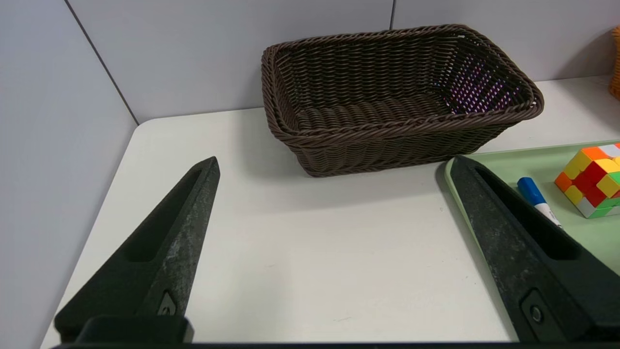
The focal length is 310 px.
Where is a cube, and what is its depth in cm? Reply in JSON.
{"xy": [588, 178], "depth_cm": 32.7}
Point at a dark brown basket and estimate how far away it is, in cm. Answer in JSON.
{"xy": [390, 98], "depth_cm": 48.3}
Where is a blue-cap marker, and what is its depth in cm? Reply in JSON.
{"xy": [528, 189], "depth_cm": 35.0}
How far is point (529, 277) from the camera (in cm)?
7.6
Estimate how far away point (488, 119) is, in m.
0.312
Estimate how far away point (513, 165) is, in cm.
39.2
